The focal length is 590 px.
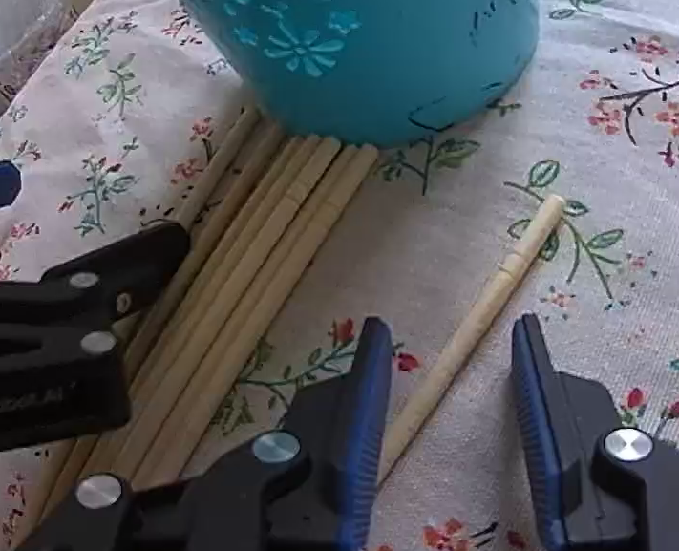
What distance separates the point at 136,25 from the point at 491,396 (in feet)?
0.807

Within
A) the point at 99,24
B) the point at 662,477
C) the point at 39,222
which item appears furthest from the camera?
the point at 99,24

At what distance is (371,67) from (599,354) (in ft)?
0.290

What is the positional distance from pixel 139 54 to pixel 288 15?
0.506 feet

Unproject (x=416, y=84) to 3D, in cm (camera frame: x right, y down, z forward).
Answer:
(2.0, -5.0, 14.7)

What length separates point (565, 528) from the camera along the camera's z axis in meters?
0.069

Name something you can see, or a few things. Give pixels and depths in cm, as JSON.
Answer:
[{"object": "lone chopstick", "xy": [483, 309], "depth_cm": 13.4}]

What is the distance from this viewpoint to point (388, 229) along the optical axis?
156 millimetres

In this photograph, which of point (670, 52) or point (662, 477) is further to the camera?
point (670, 52)

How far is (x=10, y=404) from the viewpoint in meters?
0.104

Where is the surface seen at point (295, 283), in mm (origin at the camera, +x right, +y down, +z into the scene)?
(-12, 2, 159)

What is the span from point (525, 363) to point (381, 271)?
55 mm

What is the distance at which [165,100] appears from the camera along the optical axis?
22.4 cm

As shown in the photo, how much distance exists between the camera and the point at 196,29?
24.4cm

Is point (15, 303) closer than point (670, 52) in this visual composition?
Yes

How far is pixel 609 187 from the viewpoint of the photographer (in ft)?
0.446

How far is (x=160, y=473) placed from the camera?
14.5cm

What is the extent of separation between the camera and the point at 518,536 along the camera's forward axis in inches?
4.26
